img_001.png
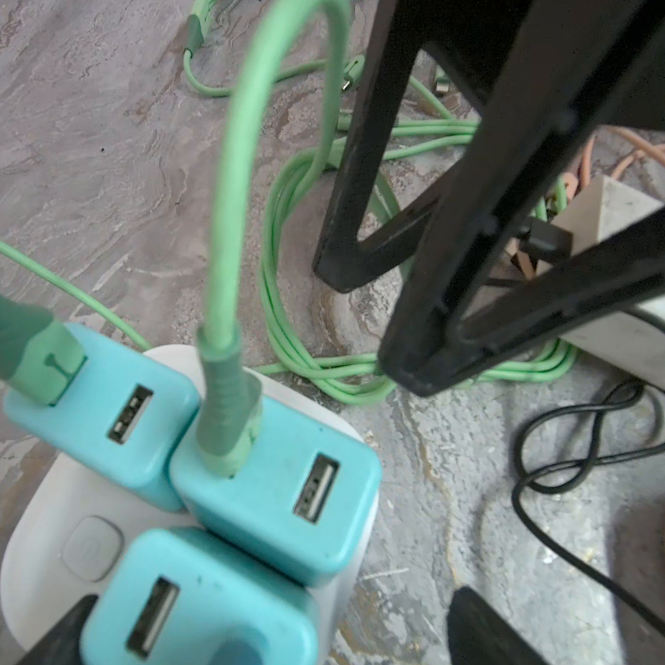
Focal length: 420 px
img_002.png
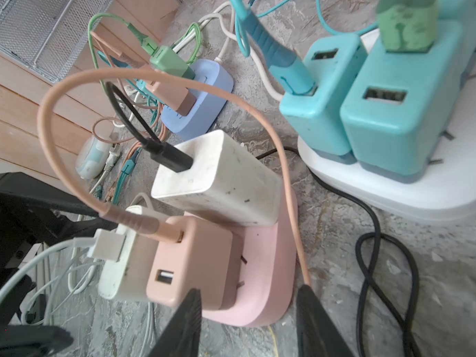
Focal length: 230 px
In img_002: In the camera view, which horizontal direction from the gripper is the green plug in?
right
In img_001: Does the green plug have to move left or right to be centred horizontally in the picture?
right
